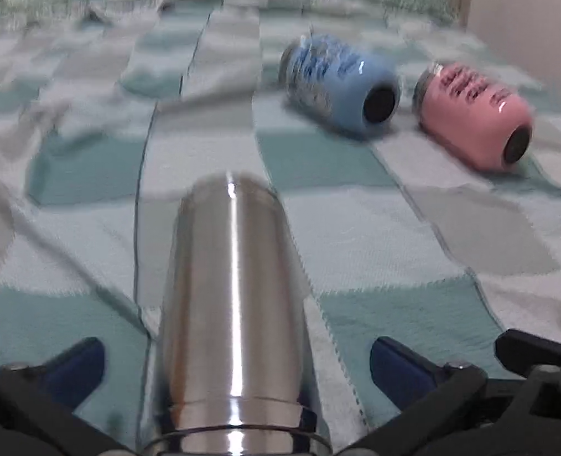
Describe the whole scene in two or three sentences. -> A shiny metal cylinder is in the foreground between dark gripper fingers, above a cloth patterned with teal, grey and white squares. Farther back on the right, a blue and a pink rounded container, each with a dark end, lie on their sides on the cloth.
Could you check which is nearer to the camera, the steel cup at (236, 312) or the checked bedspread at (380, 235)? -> I'd say the steel cup.
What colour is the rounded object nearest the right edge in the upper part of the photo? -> Pink with a black end
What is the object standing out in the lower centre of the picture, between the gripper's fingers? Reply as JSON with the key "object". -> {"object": "shiny metal cylinder, like a steel flask or cup"}
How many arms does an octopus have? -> An octopus has eight arms.
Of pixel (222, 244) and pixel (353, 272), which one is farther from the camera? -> The farther one is pixel (353, 272).
